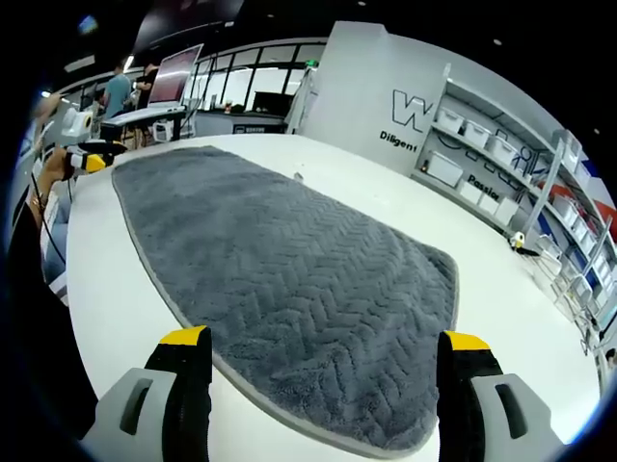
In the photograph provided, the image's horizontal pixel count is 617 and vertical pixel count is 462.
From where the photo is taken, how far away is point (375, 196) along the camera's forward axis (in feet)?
1.672

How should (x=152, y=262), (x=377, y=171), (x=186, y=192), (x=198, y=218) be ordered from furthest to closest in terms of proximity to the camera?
(x=377, y=171)
(x=186, y=192)
(x=198, y=218)
(x=152, y=262)

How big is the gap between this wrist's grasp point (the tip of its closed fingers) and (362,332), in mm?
53

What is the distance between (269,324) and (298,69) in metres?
4.218

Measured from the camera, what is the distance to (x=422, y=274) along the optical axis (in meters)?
0.255

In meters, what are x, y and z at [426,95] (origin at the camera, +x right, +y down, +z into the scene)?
(1.374, -1.848, 1.855)

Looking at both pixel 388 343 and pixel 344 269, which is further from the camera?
pixel 344 269

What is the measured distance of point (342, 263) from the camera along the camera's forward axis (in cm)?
23.8

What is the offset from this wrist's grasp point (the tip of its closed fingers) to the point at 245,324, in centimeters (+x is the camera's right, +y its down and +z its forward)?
(-7.1, 1.4, 2.0)

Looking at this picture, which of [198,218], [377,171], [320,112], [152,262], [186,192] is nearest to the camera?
[152,262]

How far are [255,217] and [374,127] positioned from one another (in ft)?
8.764

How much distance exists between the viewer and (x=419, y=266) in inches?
10.62

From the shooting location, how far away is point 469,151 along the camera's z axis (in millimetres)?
1873

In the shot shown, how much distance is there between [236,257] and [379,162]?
2.718 m

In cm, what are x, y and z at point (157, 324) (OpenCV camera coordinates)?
(-13.2, 7.0, 11.6)

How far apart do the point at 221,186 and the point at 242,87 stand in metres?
4.789

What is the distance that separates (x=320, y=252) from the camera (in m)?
0.244

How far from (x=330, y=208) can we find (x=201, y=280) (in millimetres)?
247

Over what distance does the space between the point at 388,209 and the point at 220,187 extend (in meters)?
0.369

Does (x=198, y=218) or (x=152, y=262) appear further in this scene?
(x=198, y=218)

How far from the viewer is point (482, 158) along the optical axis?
1811 millimetres

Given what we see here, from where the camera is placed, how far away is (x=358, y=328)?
0.550 feet

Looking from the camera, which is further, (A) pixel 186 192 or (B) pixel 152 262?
(A) pixel 186 192

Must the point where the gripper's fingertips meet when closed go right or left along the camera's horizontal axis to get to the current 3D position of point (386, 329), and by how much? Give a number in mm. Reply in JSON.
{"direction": "right", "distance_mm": 51}

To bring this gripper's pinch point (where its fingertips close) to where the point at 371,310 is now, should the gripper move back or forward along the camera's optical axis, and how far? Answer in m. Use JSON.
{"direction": "forward", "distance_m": 0.061}

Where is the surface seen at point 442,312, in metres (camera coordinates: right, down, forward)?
(0.150, 0.089, 0.203)

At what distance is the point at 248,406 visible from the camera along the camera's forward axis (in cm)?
9.5
